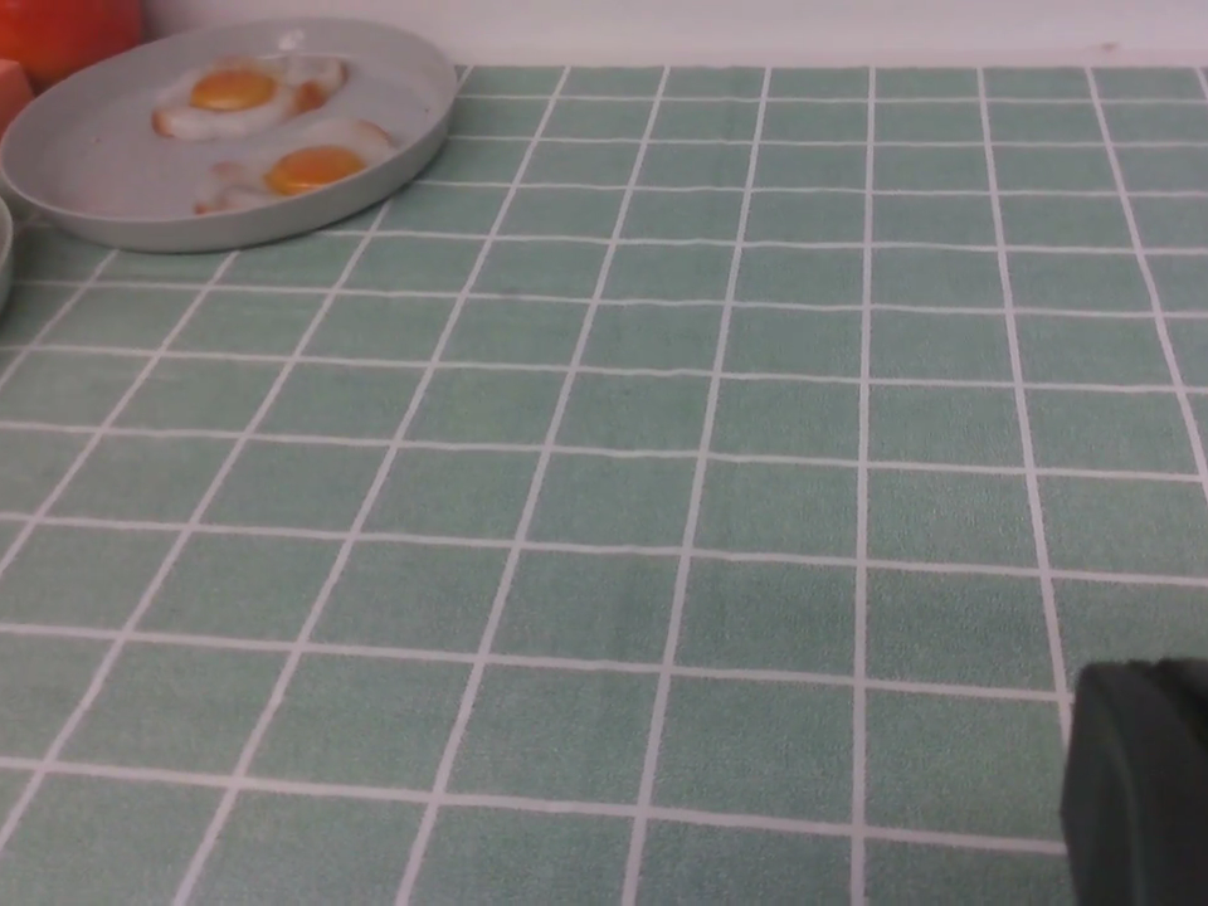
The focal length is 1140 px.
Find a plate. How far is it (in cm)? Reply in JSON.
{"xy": [93, 167], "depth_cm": 48.4}
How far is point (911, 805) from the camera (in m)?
0.257
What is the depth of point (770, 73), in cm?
54.3
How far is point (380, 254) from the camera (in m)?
0.442
